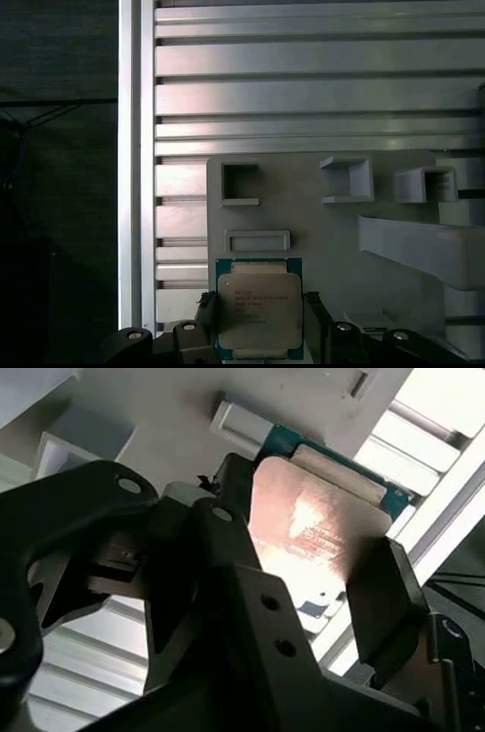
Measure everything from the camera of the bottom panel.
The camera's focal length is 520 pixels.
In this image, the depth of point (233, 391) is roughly 0.256 m.
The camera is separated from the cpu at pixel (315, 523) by 0.147 m.
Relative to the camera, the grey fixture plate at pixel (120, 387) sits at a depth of 0.259 m.
